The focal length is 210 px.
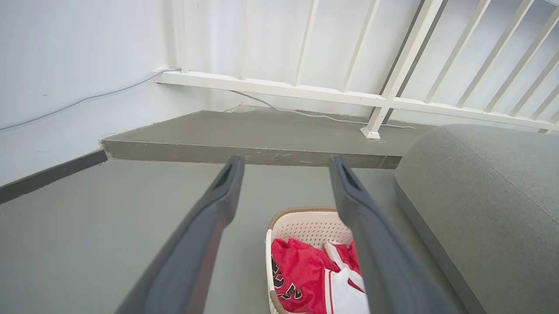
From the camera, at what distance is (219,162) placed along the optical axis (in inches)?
29.09

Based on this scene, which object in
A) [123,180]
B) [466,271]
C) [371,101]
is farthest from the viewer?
[371,101]

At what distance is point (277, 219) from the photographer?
45.4cm

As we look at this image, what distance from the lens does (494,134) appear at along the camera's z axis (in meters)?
0.514

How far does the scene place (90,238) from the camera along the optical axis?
47.3 centimetres

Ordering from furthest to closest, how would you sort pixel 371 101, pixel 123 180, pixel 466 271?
1. pixel 371 101
2. pixel 123 180
3. pixel 466 271

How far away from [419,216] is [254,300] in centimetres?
47.8

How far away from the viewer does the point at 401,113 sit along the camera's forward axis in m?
1.111

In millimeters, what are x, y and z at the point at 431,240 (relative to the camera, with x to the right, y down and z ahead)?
(392, 231, 538)

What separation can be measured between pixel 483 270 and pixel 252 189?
57.5cm

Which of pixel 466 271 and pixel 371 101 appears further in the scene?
pixel 371 101

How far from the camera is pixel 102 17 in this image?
484 mm

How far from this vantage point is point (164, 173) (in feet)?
2.187

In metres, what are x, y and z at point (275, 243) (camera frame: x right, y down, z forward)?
(-0.008, 0.207, 0.477)

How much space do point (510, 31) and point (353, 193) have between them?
1.144 metres

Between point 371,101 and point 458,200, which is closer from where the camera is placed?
point 458,200

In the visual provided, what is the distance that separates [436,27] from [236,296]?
1.200 metres

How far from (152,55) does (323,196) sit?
0.682 metres

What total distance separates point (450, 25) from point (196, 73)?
1048 millimetres

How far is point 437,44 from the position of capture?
35.90 inches

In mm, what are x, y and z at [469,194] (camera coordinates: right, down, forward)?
(417, 97, 455)

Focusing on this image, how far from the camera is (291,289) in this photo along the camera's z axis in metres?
0.402

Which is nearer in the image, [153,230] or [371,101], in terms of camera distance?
[153,230]
